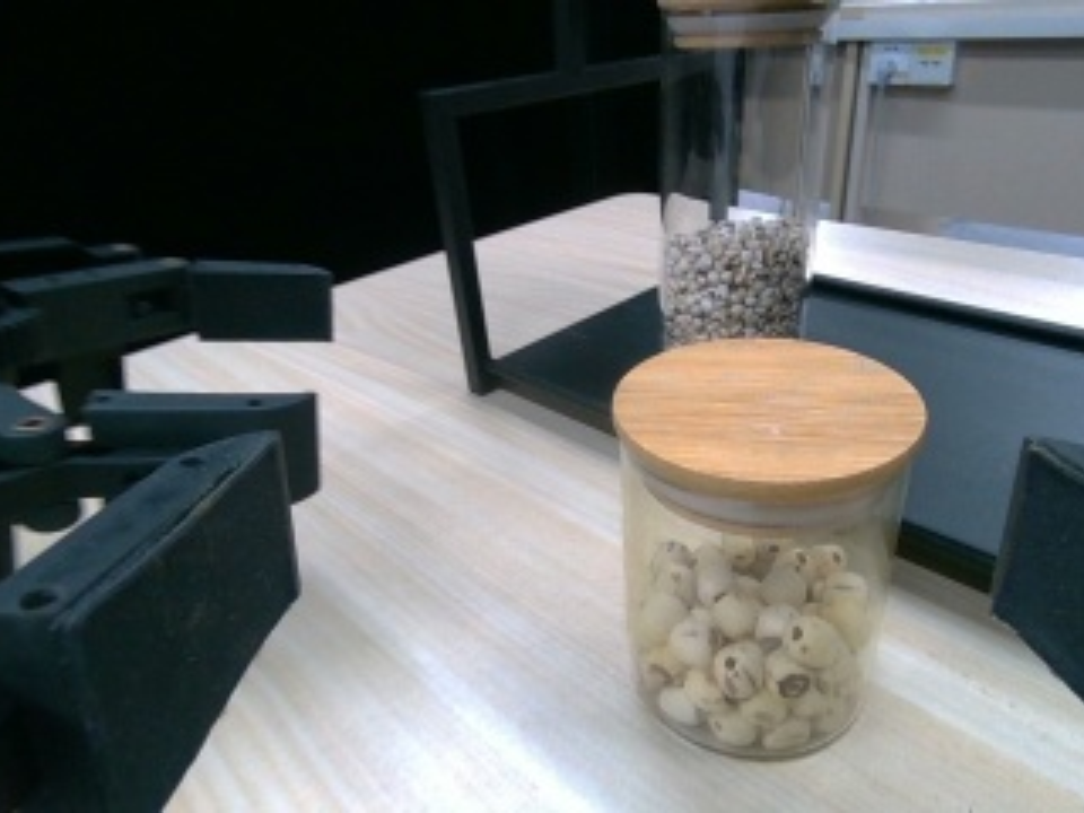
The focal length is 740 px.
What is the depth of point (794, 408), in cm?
18.2
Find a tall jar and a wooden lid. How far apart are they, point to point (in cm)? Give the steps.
Tall jar: at (743, 157), depth ≈ 28.7 cm
Wooden lid: at (780, 421), depth ≈ 17.7 cm
Gap across the image ≈ 10.2 cm
Depth gap = 28.7 − 17.7 = 11.0 cm
Straight-line distance = √(gap across the image² + depth gap²) = √(10.2² + 11.0²) = 15.0 cm
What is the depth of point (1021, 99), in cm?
159.0
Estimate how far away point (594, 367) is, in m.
0.373
